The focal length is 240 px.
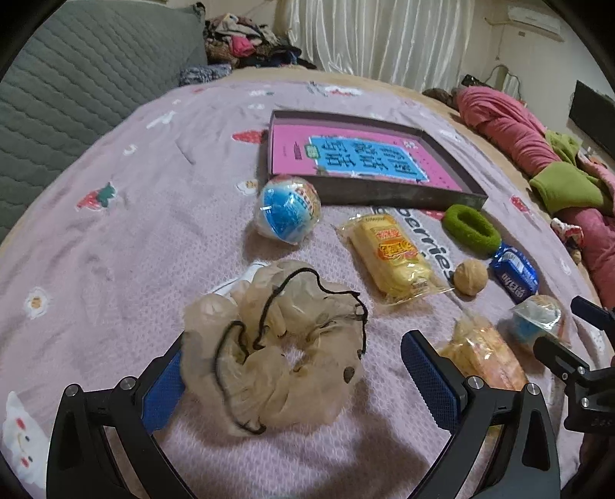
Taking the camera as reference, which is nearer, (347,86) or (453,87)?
(347,86)

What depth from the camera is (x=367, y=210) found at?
0.806 ft

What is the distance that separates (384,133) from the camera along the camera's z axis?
0.39 meters

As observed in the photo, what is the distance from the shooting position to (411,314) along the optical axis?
0.16m

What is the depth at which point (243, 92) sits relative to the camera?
510 millimetres

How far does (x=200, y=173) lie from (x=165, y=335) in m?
0.20

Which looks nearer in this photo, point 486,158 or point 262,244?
point 262,244

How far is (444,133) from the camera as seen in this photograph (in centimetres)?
49.0

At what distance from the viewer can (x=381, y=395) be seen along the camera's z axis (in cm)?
12.0

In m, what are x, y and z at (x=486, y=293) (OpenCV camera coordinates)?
(0.171, 0.029, 0.172)

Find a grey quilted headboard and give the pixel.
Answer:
(77, 76)

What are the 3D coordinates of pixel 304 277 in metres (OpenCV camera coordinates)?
(0.000, 0.008, 0.126)

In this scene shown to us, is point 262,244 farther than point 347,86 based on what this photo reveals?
No

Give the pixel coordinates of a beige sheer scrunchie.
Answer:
(276, 345)

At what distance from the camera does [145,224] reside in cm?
19.0

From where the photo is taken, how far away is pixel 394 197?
24.7 centimetres

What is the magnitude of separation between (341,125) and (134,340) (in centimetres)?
43.7

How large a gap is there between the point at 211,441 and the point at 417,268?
0.17 m

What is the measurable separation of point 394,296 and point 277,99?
535 millimetres
